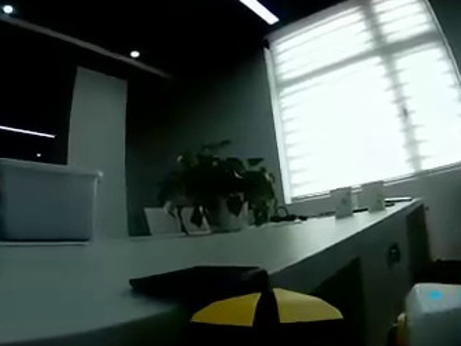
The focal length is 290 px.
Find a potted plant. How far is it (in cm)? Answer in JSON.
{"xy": [222, 187], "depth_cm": 96.7}
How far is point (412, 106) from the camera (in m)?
2.08
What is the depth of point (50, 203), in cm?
71.4
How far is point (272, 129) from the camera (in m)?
2.77
